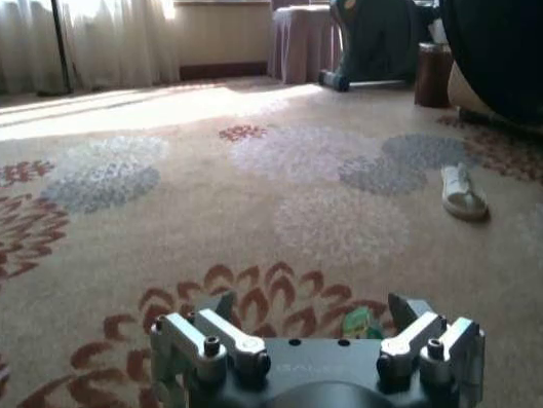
**distance camera the point at (284, 123)**
1.567 m

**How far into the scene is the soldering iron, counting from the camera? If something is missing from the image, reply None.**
None

**distance camera the white slipper
If something is missing from the image, reply None.**
0.821 m

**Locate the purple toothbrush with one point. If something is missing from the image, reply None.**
None

**Check whether the camera can see a green wrapper.**
yep

